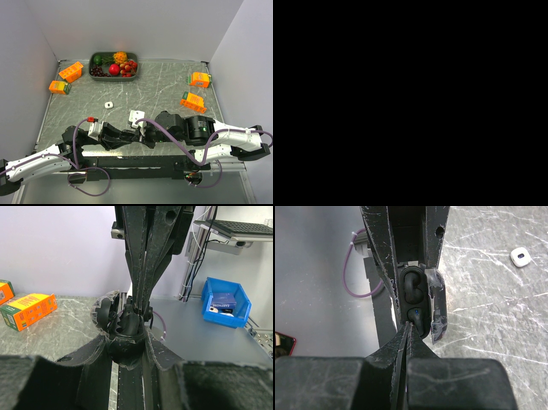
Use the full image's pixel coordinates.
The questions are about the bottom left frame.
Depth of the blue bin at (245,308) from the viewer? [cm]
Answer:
63.7
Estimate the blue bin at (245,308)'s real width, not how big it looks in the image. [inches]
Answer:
8.9
